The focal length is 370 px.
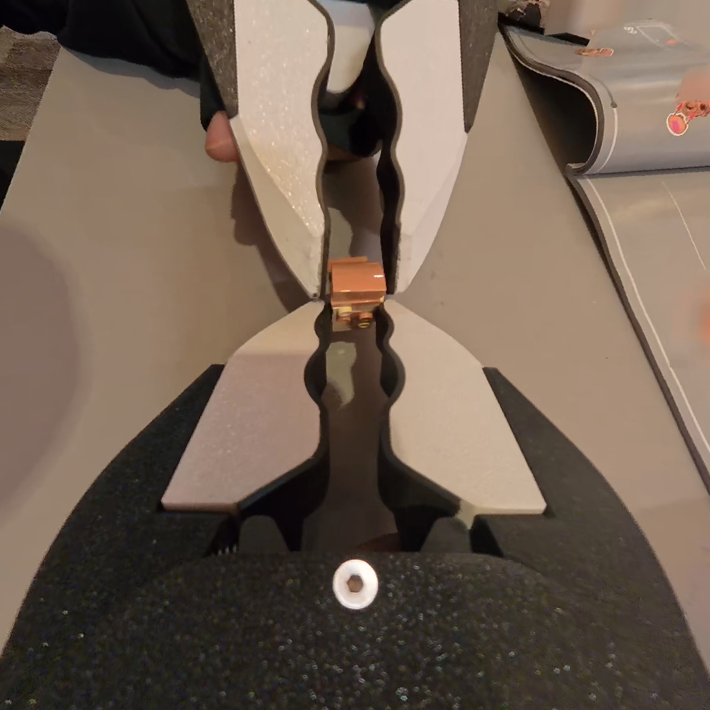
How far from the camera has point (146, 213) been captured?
0.631 ft

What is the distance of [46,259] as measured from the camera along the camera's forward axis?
18.1 cm

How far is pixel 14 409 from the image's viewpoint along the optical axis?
0.157 metres

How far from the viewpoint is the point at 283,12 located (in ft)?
0.323

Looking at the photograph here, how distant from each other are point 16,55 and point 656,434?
7.481 feet

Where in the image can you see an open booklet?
(674, 107)

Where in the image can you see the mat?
(679, 309)

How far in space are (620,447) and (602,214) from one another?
0.122 m

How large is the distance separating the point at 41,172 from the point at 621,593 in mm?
291

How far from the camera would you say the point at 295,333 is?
0.106 metres

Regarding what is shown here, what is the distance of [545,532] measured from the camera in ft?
0.204

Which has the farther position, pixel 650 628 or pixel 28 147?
pixel 28 147

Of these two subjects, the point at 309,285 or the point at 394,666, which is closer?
the point at 394,666

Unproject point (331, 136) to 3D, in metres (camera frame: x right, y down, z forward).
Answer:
(-0.010, -0.093, 0.149)

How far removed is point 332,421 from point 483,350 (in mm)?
78

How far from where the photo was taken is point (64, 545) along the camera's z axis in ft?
0.193

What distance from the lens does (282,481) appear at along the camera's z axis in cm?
6.8

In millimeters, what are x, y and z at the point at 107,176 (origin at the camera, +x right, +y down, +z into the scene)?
(-139, -101, 200)

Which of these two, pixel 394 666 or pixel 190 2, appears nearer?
pixel 394 666
